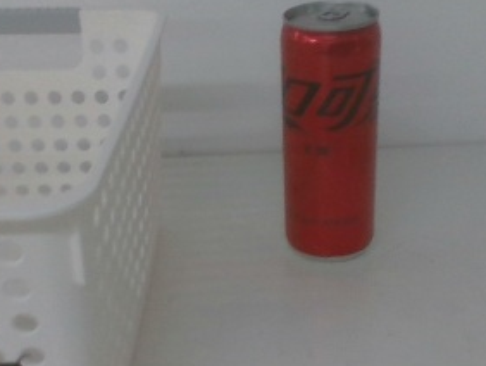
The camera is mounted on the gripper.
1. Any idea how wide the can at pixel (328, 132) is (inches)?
2.1 in.
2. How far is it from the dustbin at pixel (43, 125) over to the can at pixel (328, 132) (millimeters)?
183 mm.
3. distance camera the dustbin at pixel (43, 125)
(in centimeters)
49.4 cm.
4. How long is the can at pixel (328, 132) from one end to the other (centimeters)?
15.2 cm.
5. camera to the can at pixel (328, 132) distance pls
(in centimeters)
43.7 cm.
